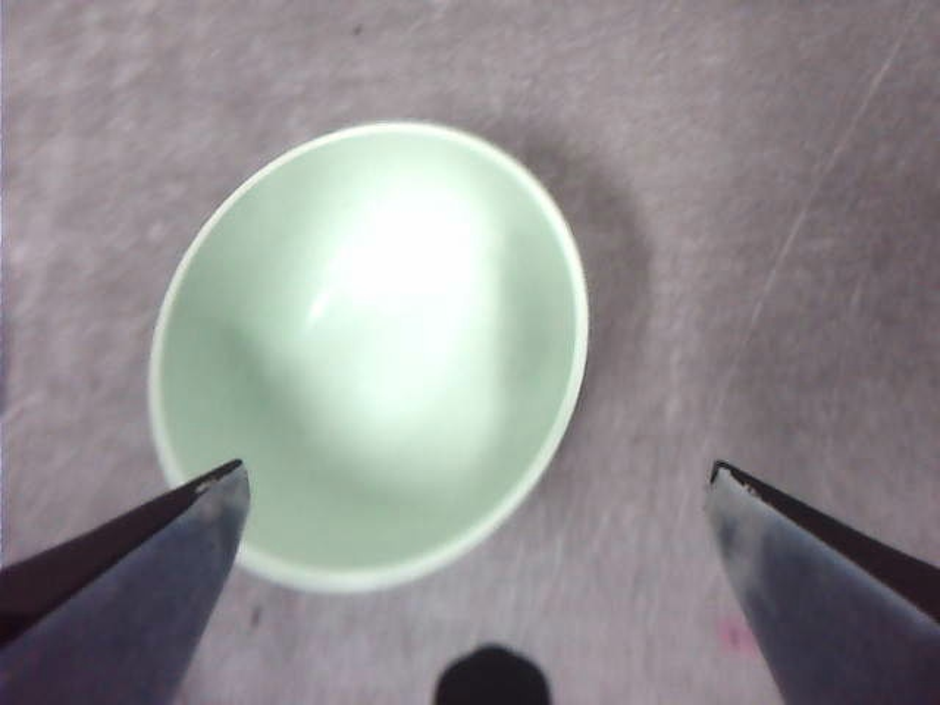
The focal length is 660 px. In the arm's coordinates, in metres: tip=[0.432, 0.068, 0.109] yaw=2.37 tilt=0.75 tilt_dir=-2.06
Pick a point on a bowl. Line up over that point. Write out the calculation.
Bowl: at (370, 337)
Where the gripper would land: (518, 502)
Gap right in the picture ≈ -0.066 m
Gap up in the picture ≈ 0.069 m
Picture right, in the arm's axes = (cos(yaw), sin(yaw)) = (cos(2.37), sin(2.37)) = (-0.717, 0.697)
Picture up, in the arm's axes = (-sin(yaw), cos(yaw)) = (-0.697, -0.717)
Move = gap right × picture right + gap up × picture up = -0.066 × (-0.717, 0.697) + 0.069 × (-0.697, -0.717) = (-0.001, -0.095) m
Target = tip + move = (0.432, 0.068) + (-0.001, -0.095) = (0.431, -0.027) m
Length of the move = √((-0.001)² + (-0.095)²) = 0.095 m
Lined up before moving (within 0.02 m)? 0.095 ≥ 0.02, so no
